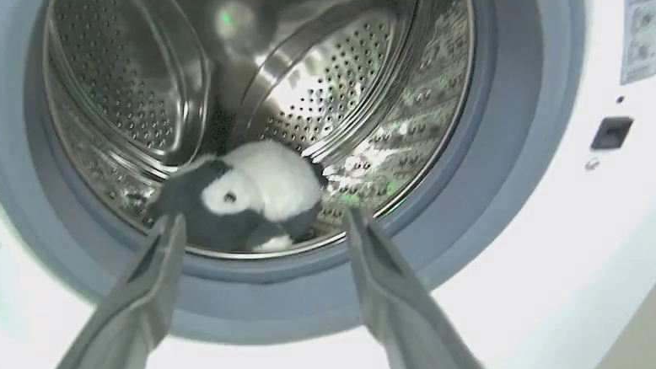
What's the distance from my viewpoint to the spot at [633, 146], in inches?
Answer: Around 13.1 in.
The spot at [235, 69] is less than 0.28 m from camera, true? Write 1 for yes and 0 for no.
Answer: 0
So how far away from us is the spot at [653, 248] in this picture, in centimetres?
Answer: Around 37.1 cm.
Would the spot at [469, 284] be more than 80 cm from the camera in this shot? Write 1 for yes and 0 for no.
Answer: 0
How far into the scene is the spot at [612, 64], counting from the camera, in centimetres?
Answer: Around 29.8 cm.
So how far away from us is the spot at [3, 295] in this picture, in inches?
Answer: Around 10.3 in.
